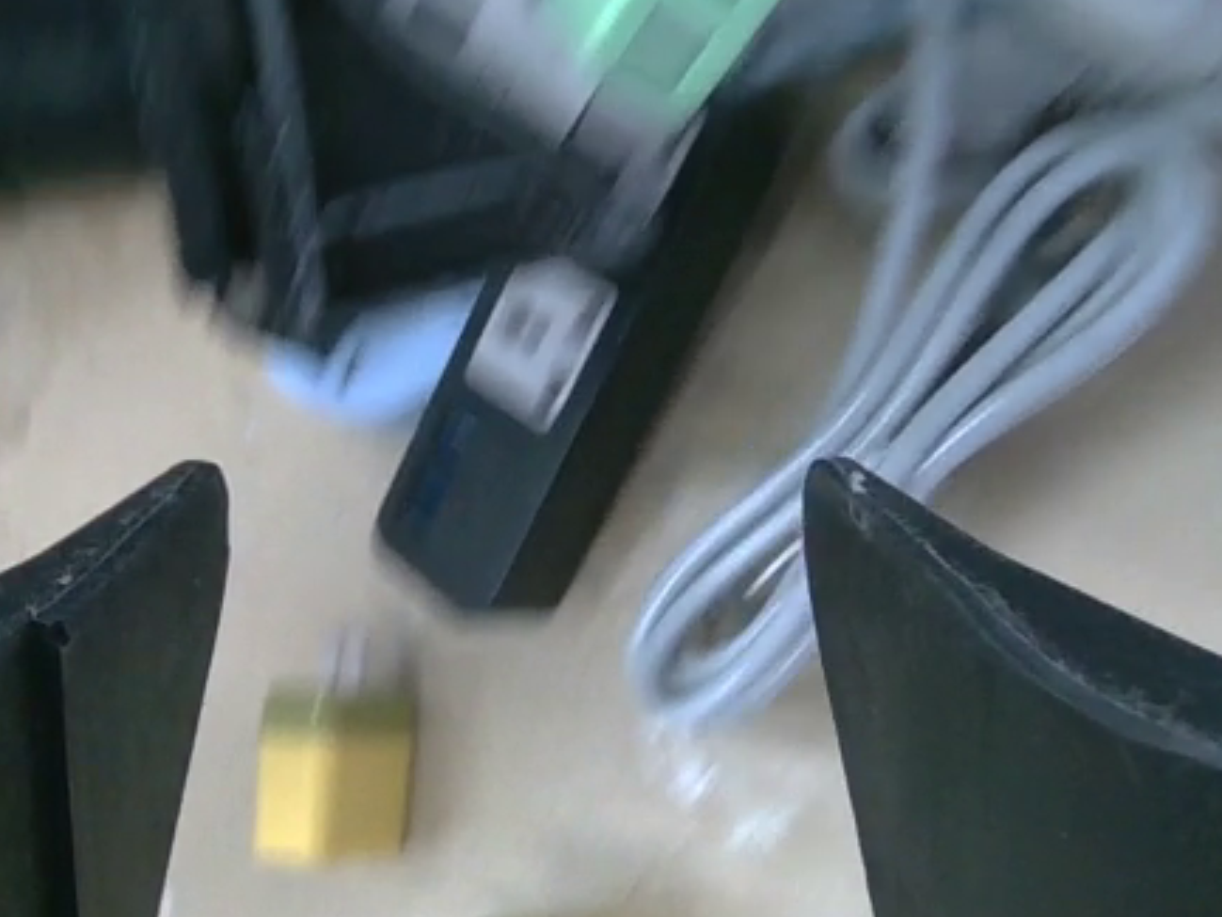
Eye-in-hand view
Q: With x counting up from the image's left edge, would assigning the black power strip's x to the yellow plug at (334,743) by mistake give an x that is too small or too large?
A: too large
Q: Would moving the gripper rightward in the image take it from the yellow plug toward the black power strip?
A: yes
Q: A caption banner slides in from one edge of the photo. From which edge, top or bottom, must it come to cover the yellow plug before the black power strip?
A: bottom
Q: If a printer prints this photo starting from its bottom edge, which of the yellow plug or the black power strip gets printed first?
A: the yellow plug
